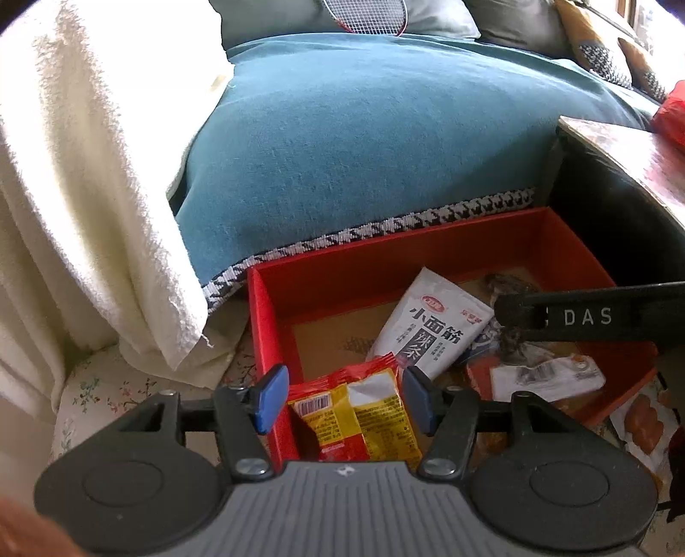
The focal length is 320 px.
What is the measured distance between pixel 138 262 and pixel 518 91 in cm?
36.9

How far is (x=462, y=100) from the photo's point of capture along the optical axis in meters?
0.222

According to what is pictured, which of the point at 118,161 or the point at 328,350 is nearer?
the point at 118,161

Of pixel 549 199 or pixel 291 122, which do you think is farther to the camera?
pixel 549 199

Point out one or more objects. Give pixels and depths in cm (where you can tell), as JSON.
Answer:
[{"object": "teal sofa", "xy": [364, 163], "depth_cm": 20.8}, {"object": "red box", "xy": [274, 326]}, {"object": "dark table", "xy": [629, 171]}, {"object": "red-yellow pack", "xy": [364, 411], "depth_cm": 18.7}, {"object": "white pack", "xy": [428, 326], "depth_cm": 23.5}]

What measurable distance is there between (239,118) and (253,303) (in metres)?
0.141

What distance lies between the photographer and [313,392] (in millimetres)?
201

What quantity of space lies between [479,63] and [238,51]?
40.8 centimetres

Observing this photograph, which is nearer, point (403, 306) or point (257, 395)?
point (257, 395)

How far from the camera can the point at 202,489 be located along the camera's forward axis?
5.1 cm

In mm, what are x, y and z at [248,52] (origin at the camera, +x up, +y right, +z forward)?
(405, -158, 398)

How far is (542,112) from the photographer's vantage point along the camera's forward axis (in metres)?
0.238

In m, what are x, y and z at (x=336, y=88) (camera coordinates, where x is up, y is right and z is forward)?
(0.167, -0.006, 0.217)

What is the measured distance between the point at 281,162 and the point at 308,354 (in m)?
0.149

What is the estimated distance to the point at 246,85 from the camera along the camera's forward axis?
26.1 cm

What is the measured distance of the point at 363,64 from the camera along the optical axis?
11.37 inches

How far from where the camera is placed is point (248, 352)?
0.863 ft

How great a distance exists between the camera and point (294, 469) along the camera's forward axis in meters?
0.060
